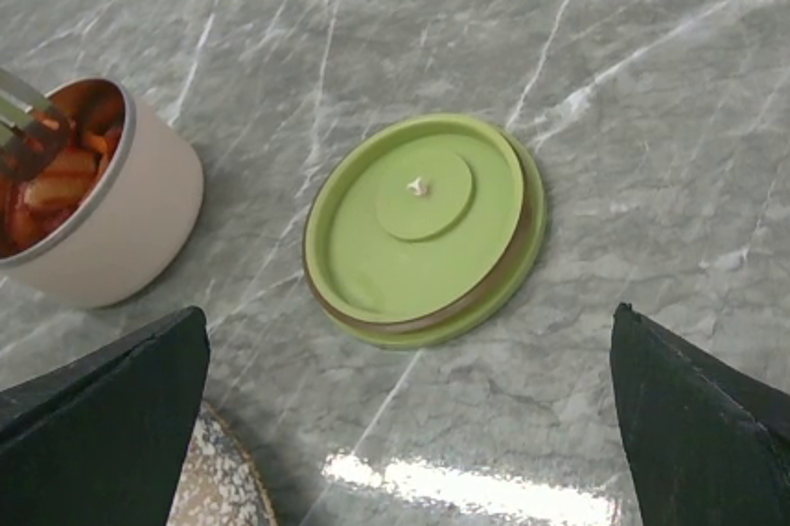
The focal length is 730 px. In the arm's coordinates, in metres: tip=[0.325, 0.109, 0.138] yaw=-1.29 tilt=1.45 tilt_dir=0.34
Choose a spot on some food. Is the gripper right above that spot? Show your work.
Food: at (41, 203)
Spot straight below the gripper: (582, 475)
Gap right in the picture ≈ -0.271 m
Gap up in the picture ≈ 0.162 m
Picture right, in the arm's axes = (cos(yaw), sin(yaw)) = (cos(-1.29), sin(-1.29)) = (0.277, -0.961)
Picture up, in the arm's axes = (-sin(yaw), cos(yaw)) = (0.961, 0.277)
Move = gap right × picture right + gap up × picture up = -0.271 × (0.277, -0.961) + 0.162 × (0.961, 0.277) = (0.081, 0.305) m
New position = tip + move = (0.325, 0.109) + (0.081, 0.305) = (0.406, 0.414) m
Length of the move = √(0.081² + 0.305²) = 0.316 m
Lined up (within 0.02 m)? 0.316 ≥ 0.02, so no
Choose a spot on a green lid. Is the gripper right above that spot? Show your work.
Green lid: at (426, 223)
Spot straight below the gripper: (582, 475)
Gap right in the picture ≈ -0.053 m
Gap up in the picture ≈ 0.109 m
Picture right, in the arm's axes = (cos(yaw), sin(yaw)) = (cos(-1.29), sin(-1.29)) = (0.277, -0.961)
Picture up, in the arm's axes = (-sin(yaw), cos(yaw)) = (0.961, 0.277)
Move = gap right × picture right + gap up × picture up = -0.053 × (0.277, -0.961) + 0.109 × (0.961, 0.277) = (0.090, 0.081) m
New position = tip + move = (0.325, 0.109) + (0.090, 0.081) = (0.415, 0.190) m
Length of the move = √(0.090² + 0.081²) = 0.121 m
Lined up (within 0.02 m)? 0.121 ≥ 0.02, so no
